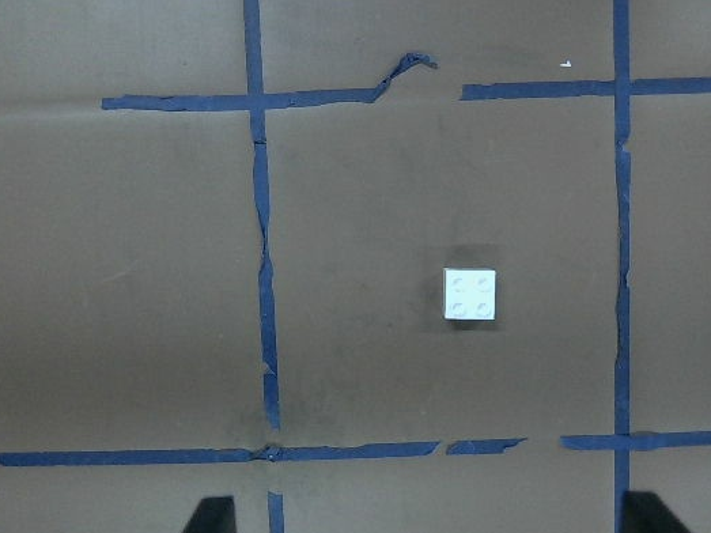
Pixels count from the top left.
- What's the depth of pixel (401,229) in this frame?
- Roughly 421 millimeters.
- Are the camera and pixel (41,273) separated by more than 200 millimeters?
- Yes.
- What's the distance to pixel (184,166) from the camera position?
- Roughly 427 millimeters.
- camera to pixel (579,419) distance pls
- Roughly 423 millimeters.
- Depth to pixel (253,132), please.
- Roughly 423 millimeters.
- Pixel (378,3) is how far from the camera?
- Roughly 413 millimeters.
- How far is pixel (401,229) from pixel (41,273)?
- Roughly 246 millimeters.
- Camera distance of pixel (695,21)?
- Roughly 403 millimeters.
